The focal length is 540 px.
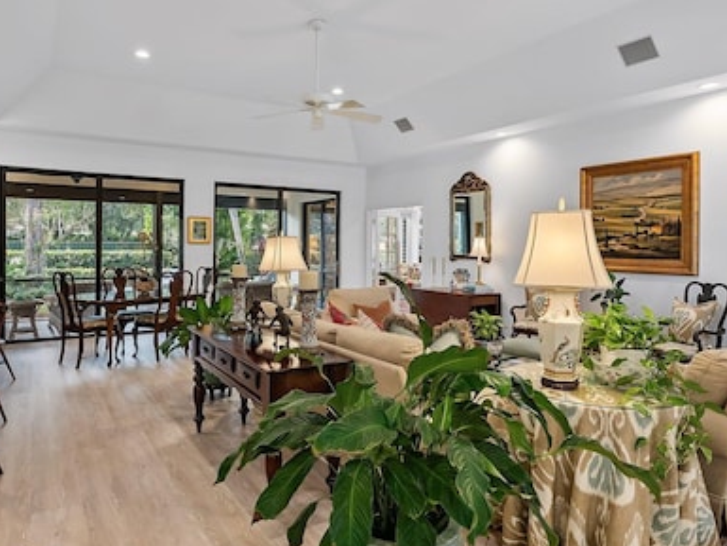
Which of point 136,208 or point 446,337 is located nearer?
point 446,337

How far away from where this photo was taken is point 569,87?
584cm

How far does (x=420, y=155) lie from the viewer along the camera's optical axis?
896 centimetres

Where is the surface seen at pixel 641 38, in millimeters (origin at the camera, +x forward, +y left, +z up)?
(4957, -2534, 2160)

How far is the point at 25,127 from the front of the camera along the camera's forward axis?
6864 millimetres

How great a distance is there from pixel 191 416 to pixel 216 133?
202 inches

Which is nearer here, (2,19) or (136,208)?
(2,19)

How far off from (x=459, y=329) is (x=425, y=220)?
601 centimetres

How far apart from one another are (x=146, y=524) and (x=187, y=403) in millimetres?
2004

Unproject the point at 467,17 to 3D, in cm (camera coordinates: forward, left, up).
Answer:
(493, -95, 238)

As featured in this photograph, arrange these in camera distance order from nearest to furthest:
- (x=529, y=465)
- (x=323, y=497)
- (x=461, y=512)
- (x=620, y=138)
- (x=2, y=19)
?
1. (x=461, y=512)
2. (x=529, y=465)
3. (x=323, y=497)
4. (x=2, y=19)
5. (x=620, y=138)

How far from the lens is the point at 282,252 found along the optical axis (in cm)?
400

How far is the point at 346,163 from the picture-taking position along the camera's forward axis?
9.83 m

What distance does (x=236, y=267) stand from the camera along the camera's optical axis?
4204 mm

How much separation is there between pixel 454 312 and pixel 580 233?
16.8 feet

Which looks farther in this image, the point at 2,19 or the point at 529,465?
the point at 2,19

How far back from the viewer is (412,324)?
3.60 metres

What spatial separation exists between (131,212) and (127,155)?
87cm

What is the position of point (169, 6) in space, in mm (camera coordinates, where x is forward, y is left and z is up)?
(4604, 1754, 2394)

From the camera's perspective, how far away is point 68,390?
4.96 meters

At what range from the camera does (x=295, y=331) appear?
12.2 ft

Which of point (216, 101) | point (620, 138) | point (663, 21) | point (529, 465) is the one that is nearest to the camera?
point (529, 465)

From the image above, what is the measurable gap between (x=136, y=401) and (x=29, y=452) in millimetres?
1179
